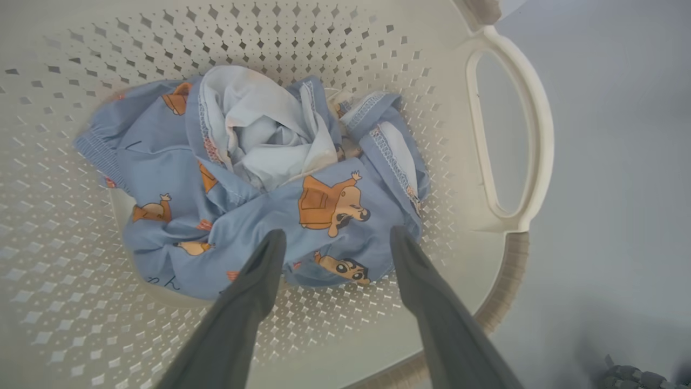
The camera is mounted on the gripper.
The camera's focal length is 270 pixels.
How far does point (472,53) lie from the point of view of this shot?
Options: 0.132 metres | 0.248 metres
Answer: 0.132 metres
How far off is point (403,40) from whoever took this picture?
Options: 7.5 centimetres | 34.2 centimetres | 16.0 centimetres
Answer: 16.0 centimetres
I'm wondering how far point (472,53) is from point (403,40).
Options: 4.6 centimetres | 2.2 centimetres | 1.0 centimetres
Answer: 4.6 centimetres
